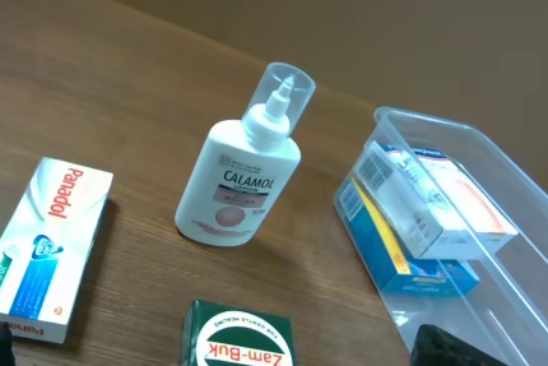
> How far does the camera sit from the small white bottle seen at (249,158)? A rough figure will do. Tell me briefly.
I'd say 10 inches.
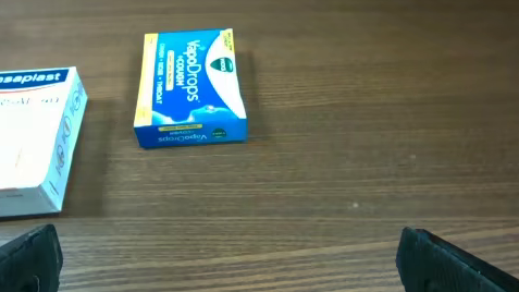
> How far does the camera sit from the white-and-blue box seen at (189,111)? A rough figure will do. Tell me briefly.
I'd say 10 inches.
